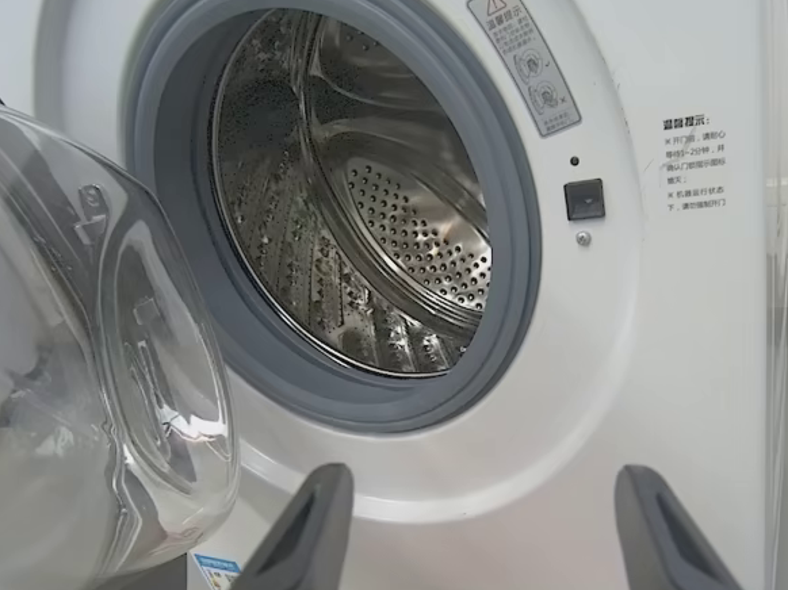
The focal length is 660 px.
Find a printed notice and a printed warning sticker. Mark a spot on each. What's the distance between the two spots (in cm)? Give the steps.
Printed notice: at (695, 142), depth ≈ 31.6 cm
Printed warning sticker: at (496, 7), depth ≈ 33.5 cm
Gap in the image plane ≈ 12.2 cm
Depth gap = 33.5 - 31.6 = 1.9 cm
Total distance = √(gap in the image plane² + depth gap²) = √(12.2² + 1.9²) = 12.3 cm
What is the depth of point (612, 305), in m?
0.39
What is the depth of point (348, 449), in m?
0.55
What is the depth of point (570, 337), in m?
0.41
